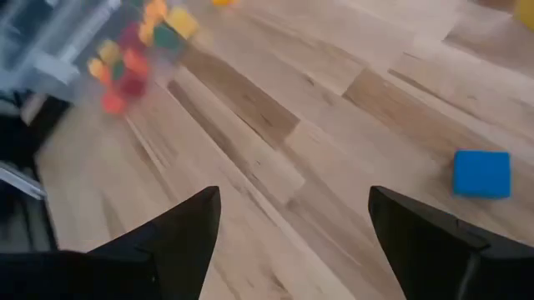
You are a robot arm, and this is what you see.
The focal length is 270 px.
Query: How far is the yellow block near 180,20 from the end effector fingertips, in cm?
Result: 38.0 cm
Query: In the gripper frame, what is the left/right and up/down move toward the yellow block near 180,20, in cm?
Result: left by 14.5 cm and up by 9.5 cm
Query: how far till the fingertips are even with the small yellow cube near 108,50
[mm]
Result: 289 mm
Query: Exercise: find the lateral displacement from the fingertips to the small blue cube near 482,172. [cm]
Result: right by 13.3 cm
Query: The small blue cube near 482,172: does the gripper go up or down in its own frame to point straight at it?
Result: down
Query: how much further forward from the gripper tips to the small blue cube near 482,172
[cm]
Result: 7.1 cm
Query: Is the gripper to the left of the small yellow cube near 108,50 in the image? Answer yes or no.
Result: no
